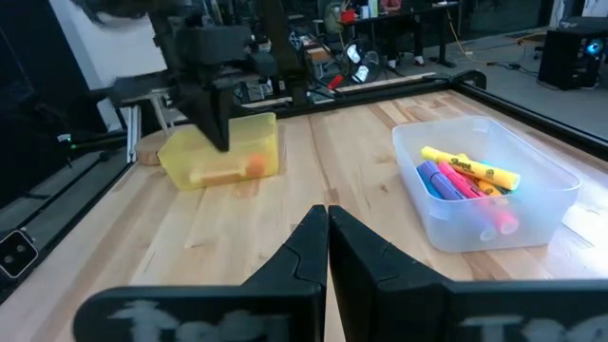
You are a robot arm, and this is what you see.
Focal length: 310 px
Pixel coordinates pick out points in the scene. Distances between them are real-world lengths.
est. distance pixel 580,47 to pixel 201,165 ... 359.8 cm
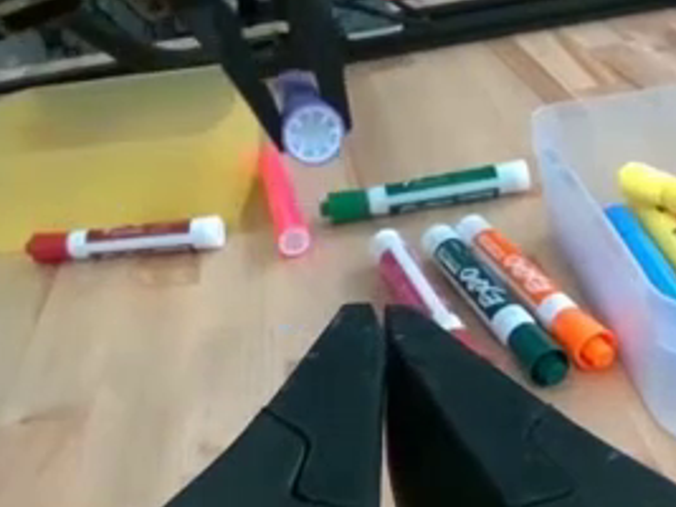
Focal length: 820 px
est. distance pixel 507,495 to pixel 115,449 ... 30.6 cm
